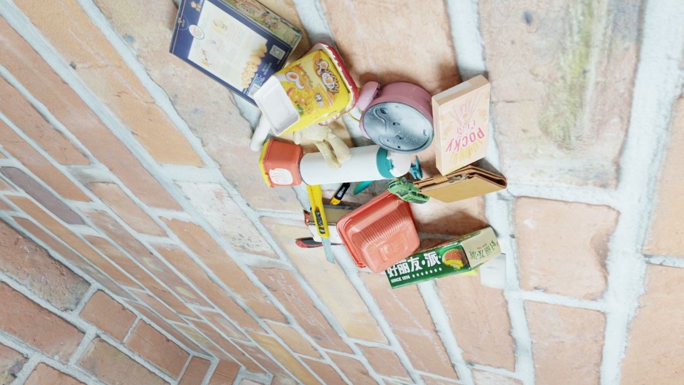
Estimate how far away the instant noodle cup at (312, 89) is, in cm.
75.7
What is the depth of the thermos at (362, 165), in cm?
93.2
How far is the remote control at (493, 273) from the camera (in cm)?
110.9
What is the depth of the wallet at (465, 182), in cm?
88.0
